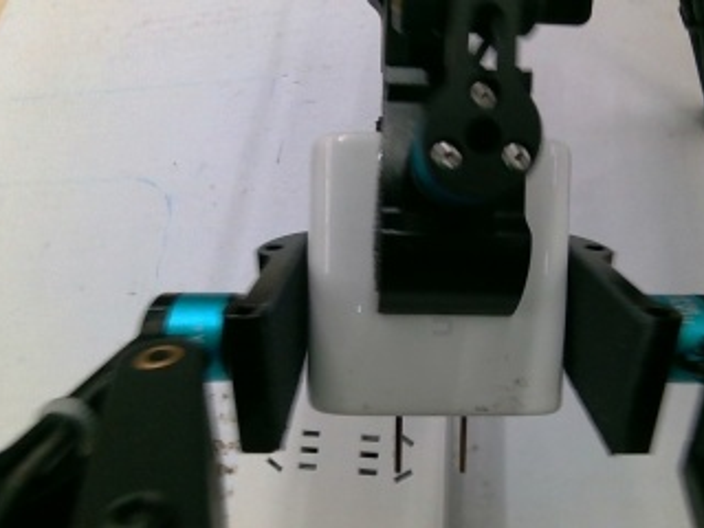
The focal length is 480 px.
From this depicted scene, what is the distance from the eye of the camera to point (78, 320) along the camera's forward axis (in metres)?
0.282

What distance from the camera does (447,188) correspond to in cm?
7.7

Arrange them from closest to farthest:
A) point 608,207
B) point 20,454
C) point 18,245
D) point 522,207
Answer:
1. point 20,454
2. point 522,207
3. point 608,207
4. point 18,245

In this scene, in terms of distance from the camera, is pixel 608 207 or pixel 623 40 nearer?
pixel 608 207

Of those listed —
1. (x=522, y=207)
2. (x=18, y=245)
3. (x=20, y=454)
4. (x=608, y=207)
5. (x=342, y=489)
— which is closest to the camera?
(x=20, y=454)

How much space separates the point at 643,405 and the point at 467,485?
15.6cm

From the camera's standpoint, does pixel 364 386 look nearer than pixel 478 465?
Yes

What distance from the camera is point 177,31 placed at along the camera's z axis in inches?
13.74

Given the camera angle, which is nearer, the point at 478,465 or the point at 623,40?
the point at 478,465

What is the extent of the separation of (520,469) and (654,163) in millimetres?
167

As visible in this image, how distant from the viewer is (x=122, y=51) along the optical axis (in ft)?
1.164

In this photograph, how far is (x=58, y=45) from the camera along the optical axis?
37.3cm

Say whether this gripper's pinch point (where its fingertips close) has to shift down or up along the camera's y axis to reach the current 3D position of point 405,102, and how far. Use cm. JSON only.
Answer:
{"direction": "up", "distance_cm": 3.7}

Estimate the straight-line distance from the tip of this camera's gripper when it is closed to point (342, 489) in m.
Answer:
0.114

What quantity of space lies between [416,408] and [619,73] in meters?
0.254

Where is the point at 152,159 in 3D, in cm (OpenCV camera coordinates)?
(-12.5, -6.6, 31.2)

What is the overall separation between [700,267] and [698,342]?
0.588 ft

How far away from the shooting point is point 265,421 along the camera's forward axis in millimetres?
74

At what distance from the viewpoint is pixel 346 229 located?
0.089m

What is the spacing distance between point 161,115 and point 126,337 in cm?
14.8

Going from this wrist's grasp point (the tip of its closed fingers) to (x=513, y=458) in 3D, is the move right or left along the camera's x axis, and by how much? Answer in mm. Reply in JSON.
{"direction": "right", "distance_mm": 53}

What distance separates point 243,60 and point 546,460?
29.8 cm

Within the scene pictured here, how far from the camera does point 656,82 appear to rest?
0.250 meters

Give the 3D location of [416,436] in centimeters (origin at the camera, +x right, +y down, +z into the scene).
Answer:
(2.6, 6.9, 19.0)

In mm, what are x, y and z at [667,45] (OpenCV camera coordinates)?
(179, -124, 256)

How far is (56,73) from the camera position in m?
0.362

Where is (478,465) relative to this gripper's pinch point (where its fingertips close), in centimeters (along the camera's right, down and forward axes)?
(3.8, 8.1, 9.4)
